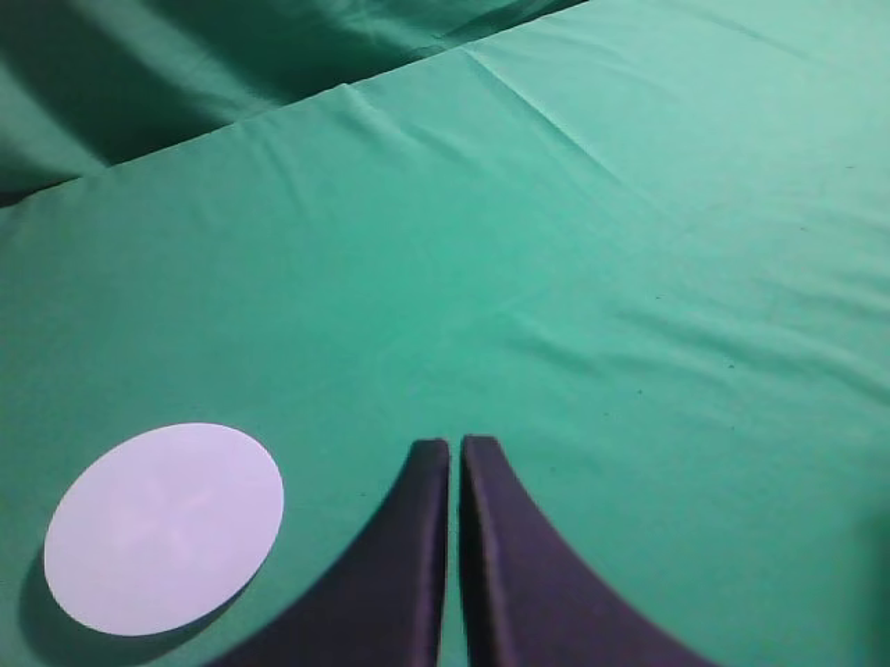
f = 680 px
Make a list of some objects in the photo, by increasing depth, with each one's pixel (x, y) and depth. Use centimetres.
white round plate: [168, 524]; 36.0 cm
dark green object: [641, 248]; 46.4 cm

